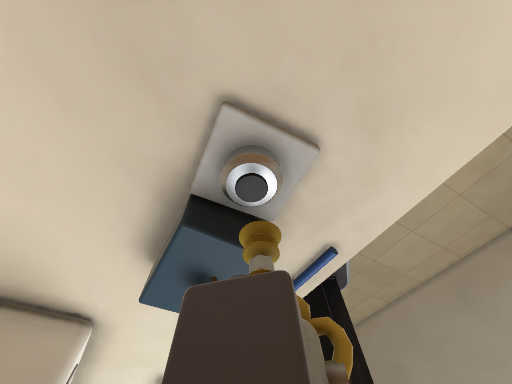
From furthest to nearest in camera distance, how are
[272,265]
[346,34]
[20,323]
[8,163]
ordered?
1. [20,323]
2. [8,163]
3. [346,34]
4. [272,265]

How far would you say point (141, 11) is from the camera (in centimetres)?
14.5

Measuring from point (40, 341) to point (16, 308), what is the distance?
0.194 feet

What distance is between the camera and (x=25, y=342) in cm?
29.2

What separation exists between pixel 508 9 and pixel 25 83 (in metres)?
0.338

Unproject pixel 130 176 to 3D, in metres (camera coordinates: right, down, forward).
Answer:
(-0.117, -0.014, 0.212)

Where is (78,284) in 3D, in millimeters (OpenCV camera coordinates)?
(-234, 122, 300)

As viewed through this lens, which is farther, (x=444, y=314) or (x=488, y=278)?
(x=444, y=314)

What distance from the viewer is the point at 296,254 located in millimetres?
278

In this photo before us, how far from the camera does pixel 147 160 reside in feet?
0.666

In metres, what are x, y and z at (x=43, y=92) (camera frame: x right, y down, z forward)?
(-0.159, -0.074, 0.170)

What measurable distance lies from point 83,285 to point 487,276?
2.204m

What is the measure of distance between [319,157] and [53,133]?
0.226m

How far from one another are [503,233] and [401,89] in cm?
211.2

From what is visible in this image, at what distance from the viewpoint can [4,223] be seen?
0.239m

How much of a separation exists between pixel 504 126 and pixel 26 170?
42.1 centimetres

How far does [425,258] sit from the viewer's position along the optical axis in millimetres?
1678

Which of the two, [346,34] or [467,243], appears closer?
[346,34]

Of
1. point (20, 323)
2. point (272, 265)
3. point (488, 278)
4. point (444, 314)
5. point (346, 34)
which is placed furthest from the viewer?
point (444, 314)

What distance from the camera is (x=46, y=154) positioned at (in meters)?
0.198

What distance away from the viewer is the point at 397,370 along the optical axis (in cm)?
174.4

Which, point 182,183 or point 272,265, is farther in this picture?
point 182,183

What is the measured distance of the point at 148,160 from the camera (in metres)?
0.203
